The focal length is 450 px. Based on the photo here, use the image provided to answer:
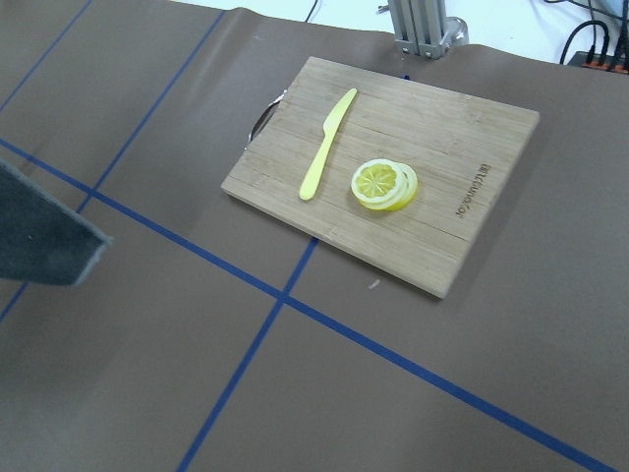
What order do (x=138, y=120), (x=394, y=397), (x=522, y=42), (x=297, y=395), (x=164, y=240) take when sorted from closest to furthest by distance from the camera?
(x=394, y=397)
(x=297, y=395)
(x=164, y=240)
(x=522, y=42)
(x=138, y=120)

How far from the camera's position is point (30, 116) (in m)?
0.884

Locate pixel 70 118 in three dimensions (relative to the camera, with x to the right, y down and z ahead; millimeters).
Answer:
(-452, -214, 836)

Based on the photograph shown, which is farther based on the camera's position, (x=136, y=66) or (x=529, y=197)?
(x=136, y=66)

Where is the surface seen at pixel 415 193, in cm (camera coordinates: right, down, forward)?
(11.2, -4.7, 51.3)

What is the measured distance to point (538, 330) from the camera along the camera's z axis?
42.9 centimetres

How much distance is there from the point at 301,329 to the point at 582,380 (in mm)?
275

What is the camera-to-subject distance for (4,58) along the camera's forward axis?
102.4 centimetres

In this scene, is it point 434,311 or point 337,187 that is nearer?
point 434,311

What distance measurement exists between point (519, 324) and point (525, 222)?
0.359ft

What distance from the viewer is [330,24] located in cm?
86.1

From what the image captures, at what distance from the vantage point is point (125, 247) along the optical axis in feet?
2.143

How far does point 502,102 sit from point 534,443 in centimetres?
37.3

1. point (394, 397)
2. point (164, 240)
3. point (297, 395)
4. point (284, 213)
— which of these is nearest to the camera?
point (394, 397)

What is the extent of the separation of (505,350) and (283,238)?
0.920 feet

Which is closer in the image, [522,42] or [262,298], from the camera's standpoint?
[262,298]

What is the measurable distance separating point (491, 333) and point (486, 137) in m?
0.221

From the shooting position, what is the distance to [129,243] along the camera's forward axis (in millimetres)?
654

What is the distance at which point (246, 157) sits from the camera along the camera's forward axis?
0.626m

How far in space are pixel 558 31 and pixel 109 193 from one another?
0.731 meters

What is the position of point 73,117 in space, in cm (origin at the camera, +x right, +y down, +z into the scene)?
(-44.5, -21.5, 83.4)

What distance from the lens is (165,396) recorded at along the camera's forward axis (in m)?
0.530

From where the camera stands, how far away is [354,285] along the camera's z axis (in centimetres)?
51.0
